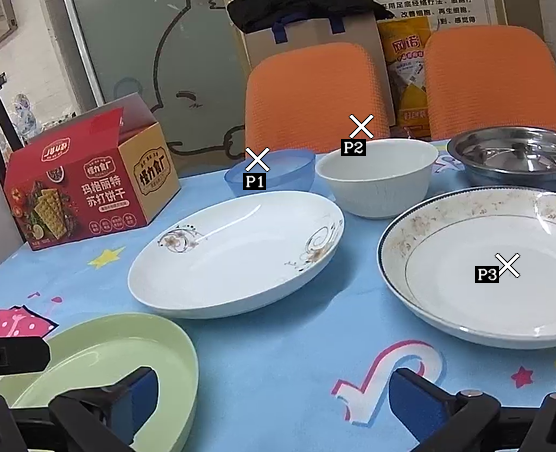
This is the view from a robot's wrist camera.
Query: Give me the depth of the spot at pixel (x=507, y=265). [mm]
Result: Around 243 millimeters
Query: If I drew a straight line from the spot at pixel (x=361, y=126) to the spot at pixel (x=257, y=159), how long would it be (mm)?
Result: Around 486 millimeters
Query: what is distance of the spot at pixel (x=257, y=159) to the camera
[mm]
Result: Around 474 millimeters
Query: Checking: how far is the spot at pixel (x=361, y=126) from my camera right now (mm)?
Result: Around 887 millimeters
